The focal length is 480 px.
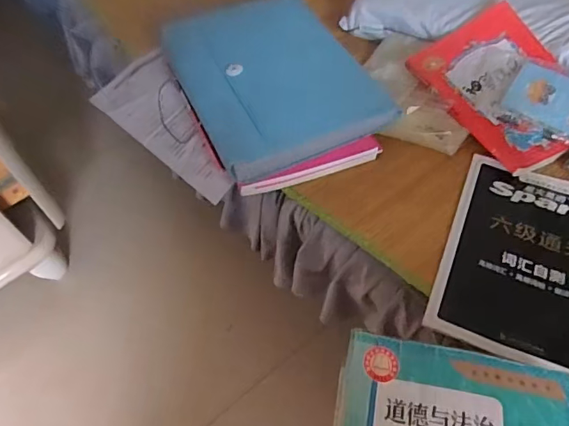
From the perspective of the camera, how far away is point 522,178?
0.576m

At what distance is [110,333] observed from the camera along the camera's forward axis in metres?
1.067

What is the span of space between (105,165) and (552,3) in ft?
3.336

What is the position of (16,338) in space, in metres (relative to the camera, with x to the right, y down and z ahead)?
(-0.568, 0.266, 1.035)

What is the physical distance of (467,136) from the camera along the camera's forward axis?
24.01 inches

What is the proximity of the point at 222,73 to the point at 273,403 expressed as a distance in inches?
24.18

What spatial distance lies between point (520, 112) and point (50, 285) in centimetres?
99.8

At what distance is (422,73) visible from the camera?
2.157 ft

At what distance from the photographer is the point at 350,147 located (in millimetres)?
621

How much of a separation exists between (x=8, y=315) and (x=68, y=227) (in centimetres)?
22.5

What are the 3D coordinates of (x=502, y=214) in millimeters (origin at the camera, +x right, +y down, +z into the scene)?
(254, 2, 547)

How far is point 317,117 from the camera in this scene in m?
0.634

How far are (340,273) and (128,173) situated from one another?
758mm

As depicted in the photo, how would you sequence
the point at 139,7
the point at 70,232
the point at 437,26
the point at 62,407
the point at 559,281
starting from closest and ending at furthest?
1. the point at 559,281
2. the point at 437,26
3. the point at 139,7
4. the point at 62,407
5. the point at 70,232

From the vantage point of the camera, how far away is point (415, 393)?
38.8 centimetres

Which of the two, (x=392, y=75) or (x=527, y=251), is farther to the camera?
(x=392, y=75)

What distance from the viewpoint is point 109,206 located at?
114.5 cm

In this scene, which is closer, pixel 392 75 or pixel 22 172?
pixel 392 75

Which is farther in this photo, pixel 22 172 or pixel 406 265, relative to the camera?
pixel 22 172

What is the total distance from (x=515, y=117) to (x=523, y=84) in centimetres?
5.5

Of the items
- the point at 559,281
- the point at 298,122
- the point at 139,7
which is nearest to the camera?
the point at 559,281

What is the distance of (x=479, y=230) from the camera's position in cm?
53.3

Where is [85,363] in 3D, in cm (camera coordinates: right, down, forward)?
(-42.3, 32.1, 104.0)
